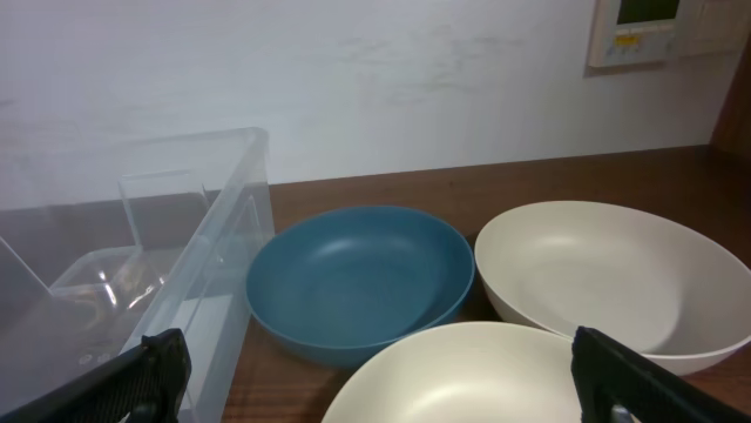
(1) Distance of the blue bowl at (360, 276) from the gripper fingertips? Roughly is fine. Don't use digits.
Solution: Thirty centimetres.
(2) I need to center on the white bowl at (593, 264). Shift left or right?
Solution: Right.
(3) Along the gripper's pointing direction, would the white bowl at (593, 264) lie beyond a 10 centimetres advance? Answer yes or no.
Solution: Yes.
